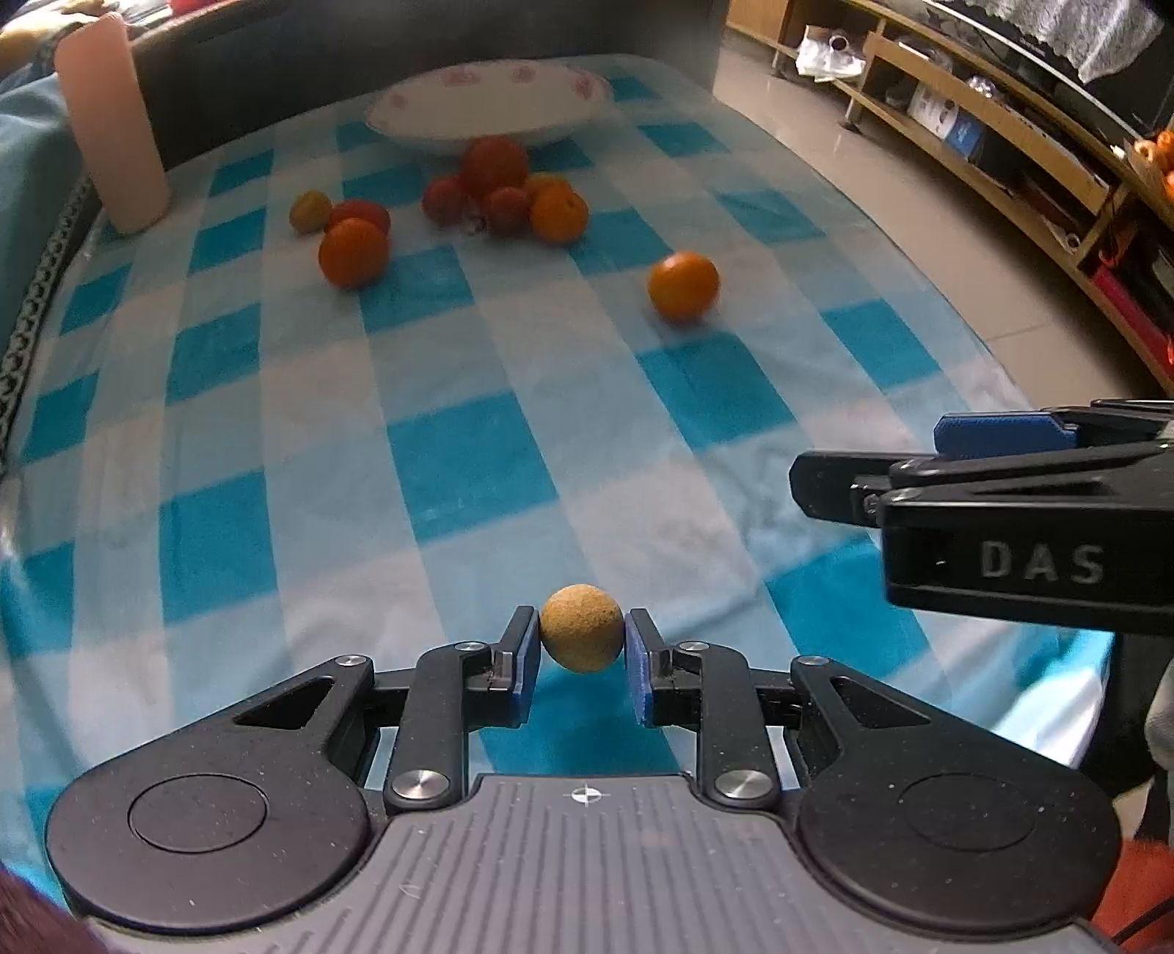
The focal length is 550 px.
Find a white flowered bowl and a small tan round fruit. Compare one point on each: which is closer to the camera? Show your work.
White flowered bowl: pixel (489, 103), depth: about 35.6 cm
Small tan round fruit: pixel (582, 628), depth: about 14.4 cm
Depths: 14.4 < 35.6
Answer: small tan round fruit
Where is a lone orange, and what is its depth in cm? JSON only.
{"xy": [683, 285], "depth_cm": 23.9}
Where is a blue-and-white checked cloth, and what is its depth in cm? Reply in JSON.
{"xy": [456, 456], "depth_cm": 21.2}
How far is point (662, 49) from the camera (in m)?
0.435
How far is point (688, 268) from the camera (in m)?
0.237
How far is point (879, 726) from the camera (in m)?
0.077
